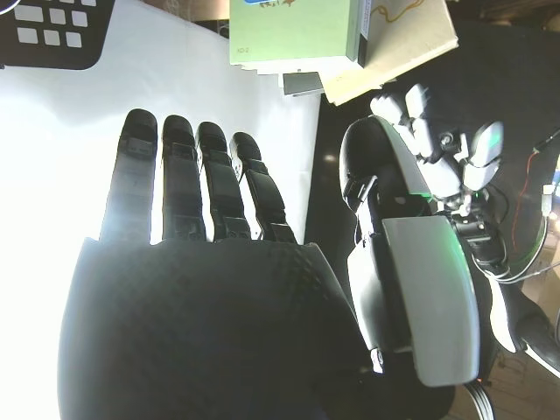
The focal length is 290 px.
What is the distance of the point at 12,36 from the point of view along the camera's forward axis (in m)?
0.271

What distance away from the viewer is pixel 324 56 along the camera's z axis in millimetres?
328

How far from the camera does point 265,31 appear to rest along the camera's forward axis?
355mm

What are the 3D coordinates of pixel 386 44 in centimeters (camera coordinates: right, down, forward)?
(12.2, -23.5, 36.0)

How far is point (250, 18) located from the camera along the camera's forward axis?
1.189 feet

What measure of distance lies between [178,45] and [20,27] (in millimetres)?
226

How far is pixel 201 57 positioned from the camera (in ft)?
1.615

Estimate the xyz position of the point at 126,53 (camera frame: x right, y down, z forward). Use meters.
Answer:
(-0.229, -0.249, 0.400)

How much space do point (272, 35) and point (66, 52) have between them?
22.5 centimetres

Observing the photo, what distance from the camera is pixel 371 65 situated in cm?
37.5

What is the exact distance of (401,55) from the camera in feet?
1.152

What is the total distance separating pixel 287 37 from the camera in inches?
13.51

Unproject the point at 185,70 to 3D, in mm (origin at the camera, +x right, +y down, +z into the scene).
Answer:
(-170, -265, 475)

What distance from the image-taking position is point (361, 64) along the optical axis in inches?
14.36
